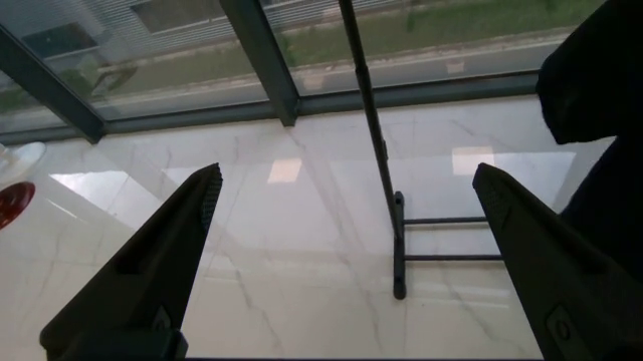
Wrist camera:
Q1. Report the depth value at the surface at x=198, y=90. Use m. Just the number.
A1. 1.84

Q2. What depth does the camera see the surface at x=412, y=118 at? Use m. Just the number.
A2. 1.50

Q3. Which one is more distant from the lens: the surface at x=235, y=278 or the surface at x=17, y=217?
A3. surface at x=17, y=217

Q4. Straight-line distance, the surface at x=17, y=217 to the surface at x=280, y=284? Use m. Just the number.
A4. 1.80

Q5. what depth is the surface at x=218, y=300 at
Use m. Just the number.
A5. 1.24

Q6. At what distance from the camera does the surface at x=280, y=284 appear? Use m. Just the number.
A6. 1.21

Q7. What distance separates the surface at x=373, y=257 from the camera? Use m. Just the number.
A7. 1.17

